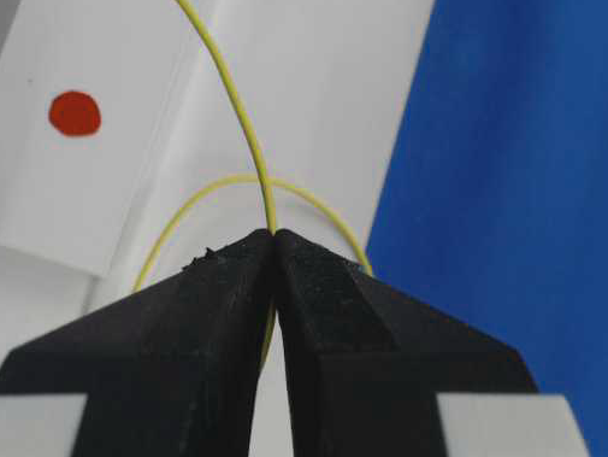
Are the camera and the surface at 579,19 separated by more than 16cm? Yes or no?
yes
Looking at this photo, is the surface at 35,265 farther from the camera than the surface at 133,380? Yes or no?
yes
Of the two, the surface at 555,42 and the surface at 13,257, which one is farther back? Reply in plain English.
The surface at 555,42 is further.
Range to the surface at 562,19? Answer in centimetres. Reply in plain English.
Maybe 33.3cm.
